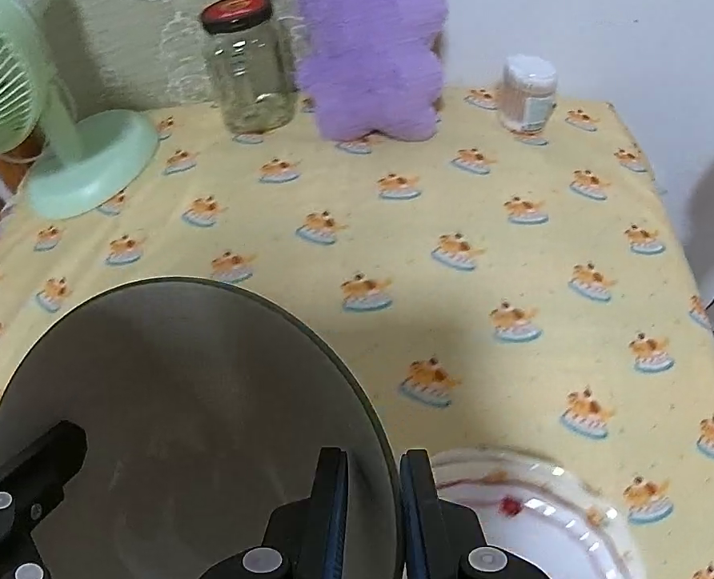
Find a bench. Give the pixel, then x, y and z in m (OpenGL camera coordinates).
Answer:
(534, 241), at (0.150, 0.043, -0.399)

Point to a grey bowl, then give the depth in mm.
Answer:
[190, 449], 152 mm

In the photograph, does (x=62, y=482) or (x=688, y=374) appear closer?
(x=62, y=482)

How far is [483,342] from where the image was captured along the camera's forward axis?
1.144 feet

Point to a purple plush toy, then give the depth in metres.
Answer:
(374, 41), 0.401 metres

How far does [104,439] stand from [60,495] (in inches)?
1.14

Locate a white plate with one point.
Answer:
(542, 537)

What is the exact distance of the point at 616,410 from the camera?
0.311 meters

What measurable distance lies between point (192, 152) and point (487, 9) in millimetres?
350

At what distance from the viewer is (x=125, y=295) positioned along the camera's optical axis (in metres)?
0.134

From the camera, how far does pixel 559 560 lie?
8.85 inches

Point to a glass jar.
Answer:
[250, 65]

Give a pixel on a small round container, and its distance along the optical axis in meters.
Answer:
[527,94], 0.443 meters

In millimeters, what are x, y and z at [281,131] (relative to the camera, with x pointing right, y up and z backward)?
(-80, 169, -504)

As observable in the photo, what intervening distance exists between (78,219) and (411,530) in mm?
495

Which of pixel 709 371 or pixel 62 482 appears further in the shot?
pixel 709 371

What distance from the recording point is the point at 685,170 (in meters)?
0.611

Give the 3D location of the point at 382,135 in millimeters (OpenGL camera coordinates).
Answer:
(25, 158, -489)

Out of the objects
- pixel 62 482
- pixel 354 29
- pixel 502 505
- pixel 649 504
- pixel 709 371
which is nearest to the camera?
pixel 62 482

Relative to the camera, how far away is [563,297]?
0.367 meters

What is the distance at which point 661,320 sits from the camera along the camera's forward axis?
350mm

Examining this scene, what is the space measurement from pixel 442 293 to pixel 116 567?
29.8cm

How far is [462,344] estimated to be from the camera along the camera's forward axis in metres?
0.349
